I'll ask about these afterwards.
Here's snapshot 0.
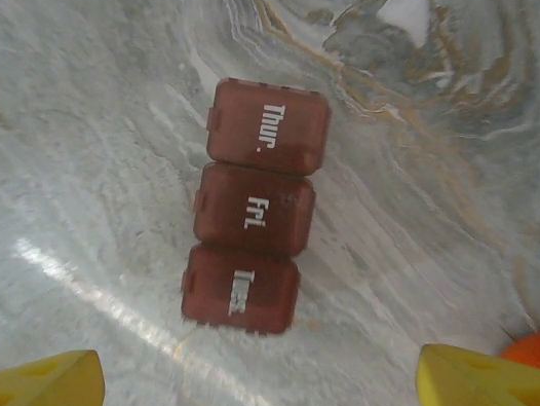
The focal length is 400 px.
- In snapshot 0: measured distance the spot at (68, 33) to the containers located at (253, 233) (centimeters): 11
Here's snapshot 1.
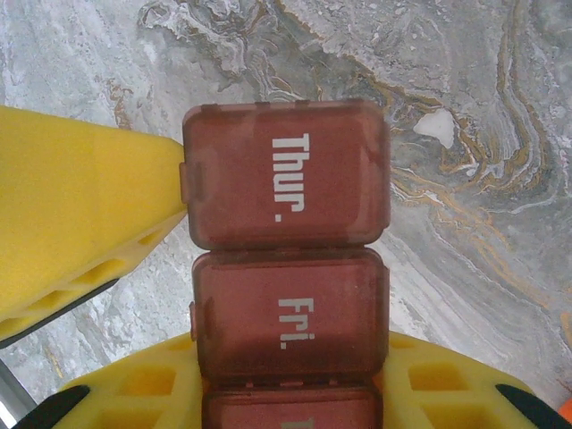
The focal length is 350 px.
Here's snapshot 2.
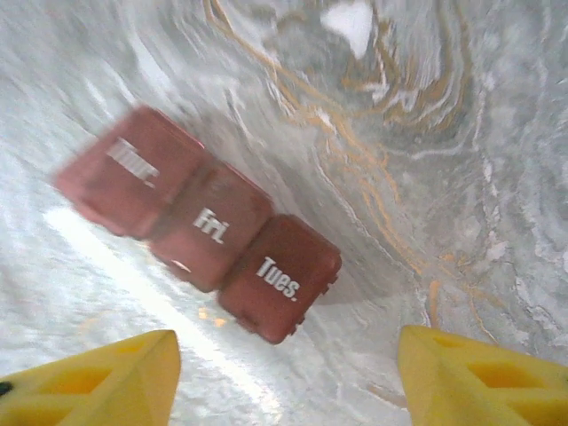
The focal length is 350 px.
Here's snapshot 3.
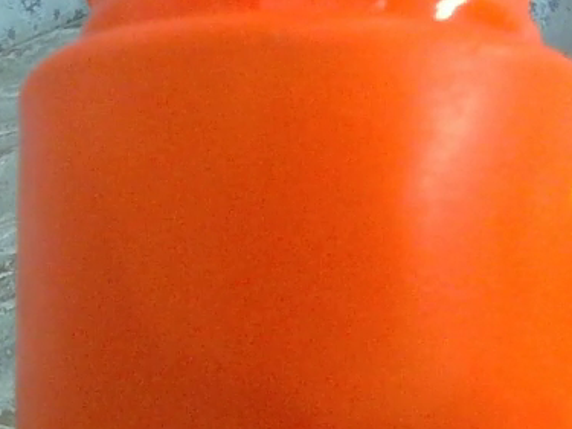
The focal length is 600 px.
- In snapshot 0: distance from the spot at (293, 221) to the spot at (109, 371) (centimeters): 10
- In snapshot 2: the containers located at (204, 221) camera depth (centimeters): 11
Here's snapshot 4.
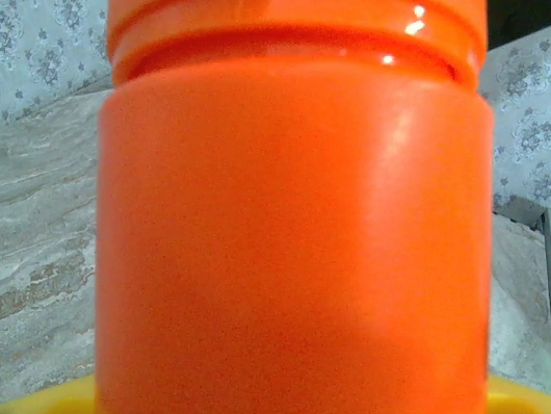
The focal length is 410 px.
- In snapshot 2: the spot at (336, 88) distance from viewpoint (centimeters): 13
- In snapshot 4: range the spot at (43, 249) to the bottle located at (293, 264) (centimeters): 43
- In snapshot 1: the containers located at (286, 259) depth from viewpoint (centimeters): 7
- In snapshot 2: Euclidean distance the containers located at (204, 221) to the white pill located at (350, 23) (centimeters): 9
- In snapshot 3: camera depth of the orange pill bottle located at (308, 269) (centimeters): 4
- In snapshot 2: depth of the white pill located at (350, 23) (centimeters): 13
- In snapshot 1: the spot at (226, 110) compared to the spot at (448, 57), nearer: spot at (226, 110)
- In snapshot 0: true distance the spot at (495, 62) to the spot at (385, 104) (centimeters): 5
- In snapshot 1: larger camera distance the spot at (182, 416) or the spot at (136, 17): spot at (136, 17)
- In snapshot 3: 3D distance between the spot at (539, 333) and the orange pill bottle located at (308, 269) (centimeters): 2
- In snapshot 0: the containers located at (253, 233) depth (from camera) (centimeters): 14
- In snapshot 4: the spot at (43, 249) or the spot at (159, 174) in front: spot at (159, 174)
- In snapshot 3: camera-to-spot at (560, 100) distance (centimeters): 5
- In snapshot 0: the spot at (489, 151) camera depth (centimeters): 16
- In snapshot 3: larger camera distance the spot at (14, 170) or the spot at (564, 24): spot at (564, 24)
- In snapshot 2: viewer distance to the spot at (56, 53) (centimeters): 13
